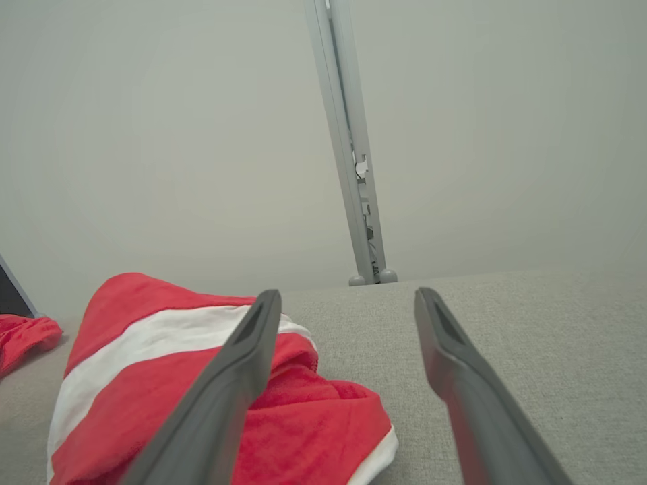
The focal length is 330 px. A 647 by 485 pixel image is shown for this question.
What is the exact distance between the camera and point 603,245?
2.055 feet

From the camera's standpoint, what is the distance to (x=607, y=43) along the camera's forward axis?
0.52 m

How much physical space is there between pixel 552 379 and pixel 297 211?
1.885 ft

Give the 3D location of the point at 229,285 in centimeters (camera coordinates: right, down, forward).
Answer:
(-23.3, 10.7, 82.7)

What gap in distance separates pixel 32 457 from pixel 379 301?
0.36 metres

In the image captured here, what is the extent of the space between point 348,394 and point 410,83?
576 mm

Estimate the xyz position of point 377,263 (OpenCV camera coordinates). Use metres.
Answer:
(0.123, 0.049, 0.751)

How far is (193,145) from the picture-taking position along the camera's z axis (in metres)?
0.72

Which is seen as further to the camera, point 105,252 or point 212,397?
point 105,252

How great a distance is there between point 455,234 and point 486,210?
7.5 centimetres

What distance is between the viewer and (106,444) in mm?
144

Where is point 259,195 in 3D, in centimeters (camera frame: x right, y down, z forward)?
(-13.8, -10.1, 72.9)

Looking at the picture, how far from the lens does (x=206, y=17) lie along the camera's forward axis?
627 mm

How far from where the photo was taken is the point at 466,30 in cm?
55.8

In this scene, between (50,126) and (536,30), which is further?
(50,126)

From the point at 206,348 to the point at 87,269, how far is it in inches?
35.01

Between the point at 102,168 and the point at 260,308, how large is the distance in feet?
2.78

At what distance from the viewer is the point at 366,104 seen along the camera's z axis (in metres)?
0.64

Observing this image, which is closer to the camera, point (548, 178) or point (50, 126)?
point (548, 178)

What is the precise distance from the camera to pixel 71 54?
692 millimetres

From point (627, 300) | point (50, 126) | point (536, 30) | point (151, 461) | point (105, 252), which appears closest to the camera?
point (151, 461)

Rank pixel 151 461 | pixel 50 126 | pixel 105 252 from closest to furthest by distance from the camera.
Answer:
pixel 151 461 → pixel 50 126 → pixel 105 252

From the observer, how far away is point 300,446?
0.524 ft
